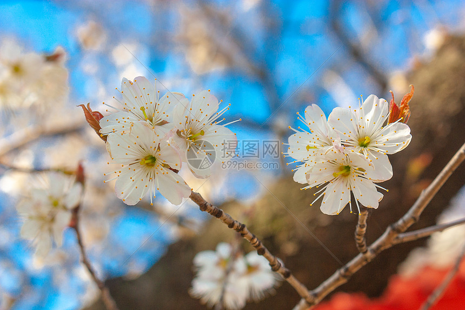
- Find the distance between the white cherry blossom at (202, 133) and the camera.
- approx. 9.7 centimeters
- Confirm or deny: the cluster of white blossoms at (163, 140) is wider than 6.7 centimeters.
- no
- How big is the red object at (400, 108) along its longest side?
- approx. 1.1 centimeters
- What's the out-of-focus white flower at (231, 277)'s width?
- approx. 3.8 centimeters
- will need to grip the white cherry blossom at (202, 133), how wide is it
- approx. 2.3 centimeters
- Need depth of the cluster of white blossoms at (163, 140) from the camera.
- approx. 8.4 centimeters
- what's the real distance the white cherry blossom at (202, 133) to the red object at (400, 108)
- approx. 5.3 centimeters
